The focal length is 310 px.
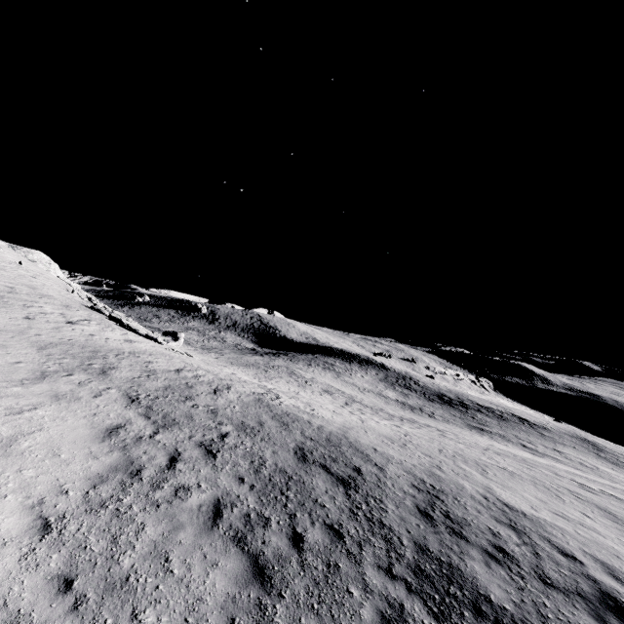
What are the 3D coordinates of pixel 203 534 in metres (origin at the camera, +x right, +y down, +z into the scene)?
(-2.22, 4.56, 6.38)

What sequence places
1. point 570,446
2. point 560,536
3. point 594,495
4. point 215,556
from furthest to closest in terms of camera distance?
1. point 570,446
2. point 594,495
3. point 560,536
4. point 215,556

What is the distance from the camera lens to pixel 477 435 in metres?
38.1

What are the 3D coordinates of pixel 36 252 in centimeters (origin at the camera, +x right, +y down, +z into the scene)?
(-4323, -941, 4897)

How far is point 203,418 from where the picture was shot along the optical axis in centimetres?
1137

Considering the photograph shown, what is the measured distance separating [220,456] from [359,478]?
14.5 feet

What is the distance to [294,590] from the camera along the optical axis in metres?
5.70

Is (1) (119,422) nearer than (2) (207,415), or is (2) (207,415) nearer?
(1) (119,422)

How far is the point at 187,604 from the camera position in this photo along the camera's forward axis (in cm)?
500

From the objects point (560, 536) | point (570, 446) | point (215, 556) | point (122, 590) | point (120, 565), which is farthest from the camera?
point (570, 446)

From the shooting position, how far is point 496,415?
55094mm

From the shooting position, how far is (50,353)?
41.2ft

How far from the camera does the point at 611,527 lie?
11.0m

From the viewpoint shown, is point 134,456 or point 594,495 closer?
point 134,456

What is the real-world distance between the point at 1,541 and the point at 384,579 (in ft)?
22.5

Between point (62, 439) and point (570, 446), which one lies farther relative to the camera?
point (570, 446)

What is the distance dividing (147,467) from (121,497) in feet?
3.92

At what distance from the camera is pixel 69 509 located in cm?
610

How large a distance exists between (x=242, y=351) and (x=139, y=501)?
6735 cm

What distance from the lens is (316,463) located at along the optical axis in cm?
1027

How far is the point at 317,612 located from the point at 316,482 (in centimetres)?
379

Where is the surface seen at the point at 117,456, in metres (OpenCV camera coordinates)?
(-5.00, 3.72, 8.02)

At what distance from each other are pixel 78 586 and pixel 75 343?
1267 cm
